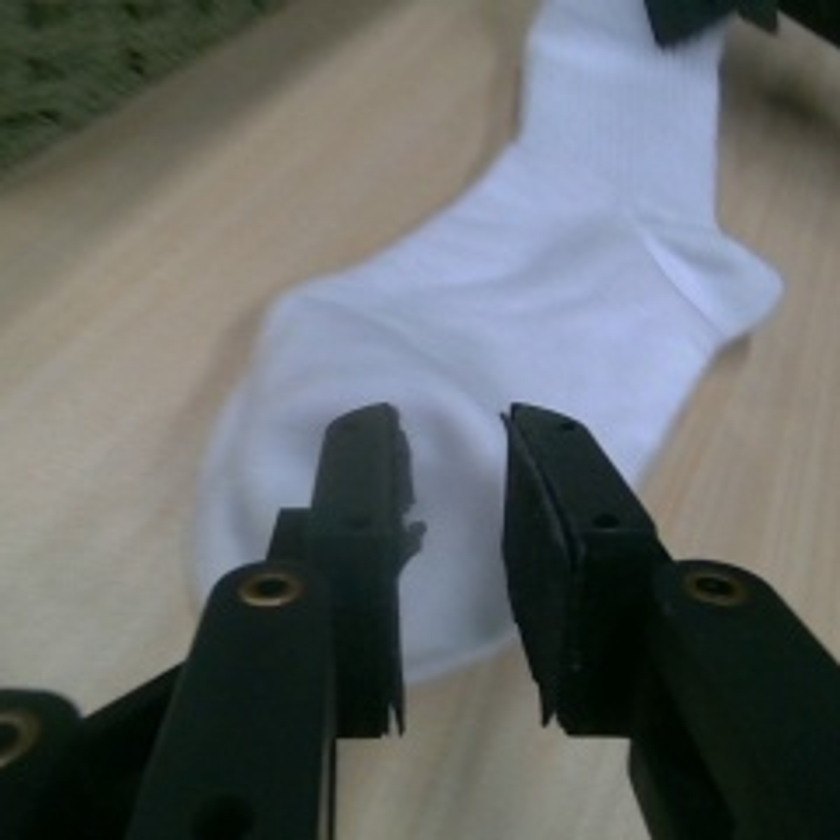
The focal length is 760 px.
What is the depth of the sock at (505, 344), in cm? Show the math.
Physical span ≈ 8.3 cm
Edges: (386, 248), (650, 461)
Span in pixels = √((650 - 386)² + (461 - 248)²) = 339 px
Depth = focal length × physical span / span in pixels = 760 × 8.3 / 339 = 18.6 cm
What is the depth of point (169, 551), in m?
0.134
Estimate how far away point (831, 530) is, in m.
0.194
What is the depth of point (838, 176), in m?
0.308
